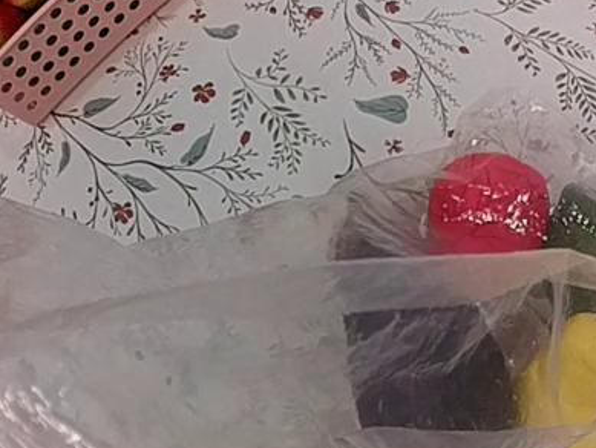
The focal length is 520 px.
- How far does point (x=245, y=214) sit from point (x=201, y=195) in cm?
= 3.3
- What is the distance between the camera and point (x=271, y=128) in cm?
= 32.6
- Camera distance of point (x=340, y=97) in cm?
= 32.2
- Q: distance between point (x=340, y=97) and point (x=391, y=57) in cm?
= 4.3
- Estimate depth: point (x=245, y=214). (Unit: cm)
= 31.3
- What's the distance to point (x=360, y=201) from the camera position in cm?
= 29.8
